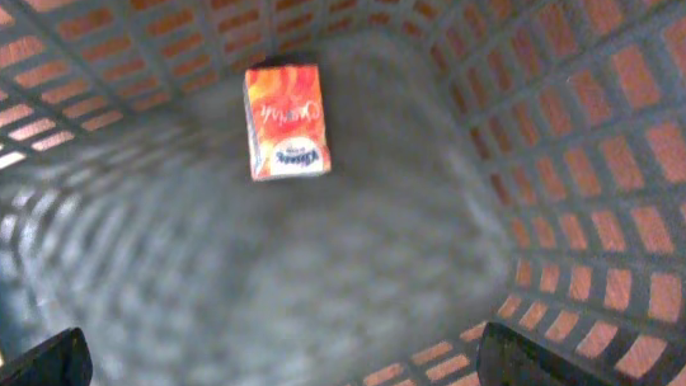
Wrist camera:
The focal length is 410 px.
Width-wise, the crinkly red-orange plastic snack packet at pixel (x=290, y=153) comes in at 5.0 cm.
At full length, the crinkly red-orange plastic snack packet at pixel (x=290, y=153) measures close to 7.3 cm.
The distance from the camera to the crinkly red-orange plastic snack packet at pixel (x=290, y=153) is 27.3 cm.
